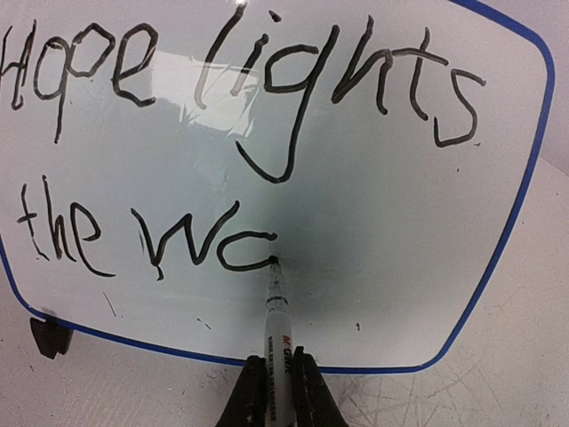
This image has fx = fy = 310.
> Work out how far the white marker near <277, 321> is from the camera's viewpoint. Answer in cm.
10.7 centimetres
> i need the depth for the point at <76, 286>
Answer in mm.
147 millimetres
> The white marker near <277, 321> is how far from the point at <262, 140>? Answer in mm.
70 millimetres
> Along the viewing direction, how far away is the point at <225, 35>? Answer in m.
0.102 metres
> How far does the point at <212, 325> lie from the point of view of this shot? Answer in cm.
15.6 centimetres
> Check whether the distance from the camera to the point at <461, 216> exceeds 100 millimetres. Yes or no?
yes
